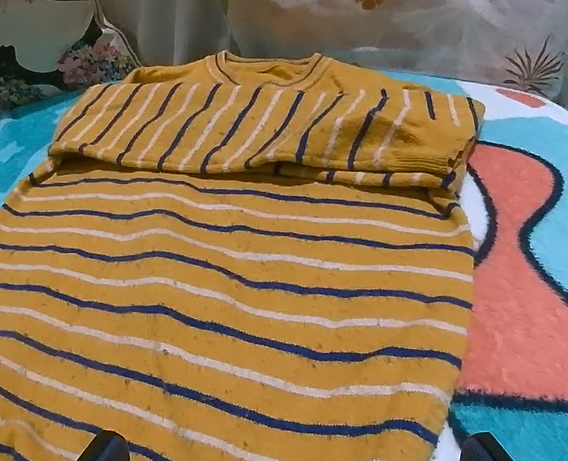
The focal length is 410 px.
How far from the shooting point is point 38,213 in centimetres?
33.1

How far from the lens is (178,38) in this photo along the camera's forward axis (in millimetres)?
532

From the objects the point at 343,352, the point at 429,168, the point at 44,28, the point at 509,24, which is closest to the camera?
the point at 343,352

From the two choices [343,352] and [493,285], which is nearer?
[343,352]

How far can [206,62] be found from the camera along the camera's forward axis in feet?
1.546

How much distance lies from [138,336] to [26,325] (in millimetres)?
95

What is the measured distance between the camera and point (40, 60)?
45.9 centimetres

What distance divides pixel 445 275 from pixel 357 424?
0.109 meters

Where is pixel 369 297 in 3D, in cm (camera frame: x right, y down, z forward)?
(4.9, 3.8, 23.1)

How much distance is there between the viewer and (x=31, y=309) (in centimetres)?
24.8

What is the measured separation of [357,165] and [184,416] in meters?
0.212

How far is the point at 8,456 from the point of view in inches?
6.45

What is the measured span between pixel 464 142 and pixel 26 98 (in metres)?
0.594

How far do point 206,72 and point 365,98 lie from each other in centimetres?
22.5

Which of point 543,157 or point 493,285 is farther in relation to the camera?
point 543,157

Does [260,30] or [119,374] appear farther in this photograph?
[260,30]

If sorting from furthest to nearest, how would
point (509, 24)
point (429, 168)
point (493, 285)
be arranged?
point (509, 24) > point (429, 168) > point (493, 285)

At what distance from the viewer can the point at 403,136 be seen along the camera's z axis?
29.7 cm

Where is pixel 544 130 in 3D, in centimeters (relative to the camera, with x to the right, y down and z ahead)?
(26.5, -11.8, 35.8)

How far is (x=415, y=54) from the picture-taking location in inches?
17.17

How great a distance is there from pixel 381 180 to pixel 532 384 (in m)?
0.175

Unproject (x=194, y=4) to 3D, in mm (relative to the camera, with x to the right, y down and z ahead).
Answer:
(-118, -311, 483)

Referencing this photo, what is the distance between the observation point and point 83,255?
0.282 meters
